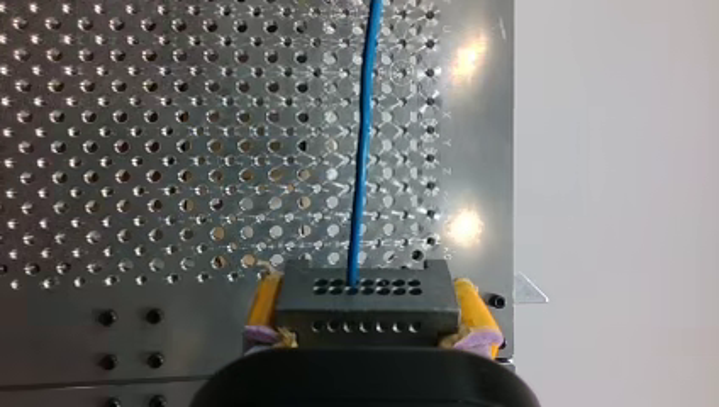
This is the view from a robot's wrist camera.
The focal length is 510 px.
the spot at pixel (575, 33) depth value	37.7 cm
estimated depth of the spot at pixel (451, 234)	36.9 cm
the spot at pixel (65, 158) depth from viewpoint	33.9 cm
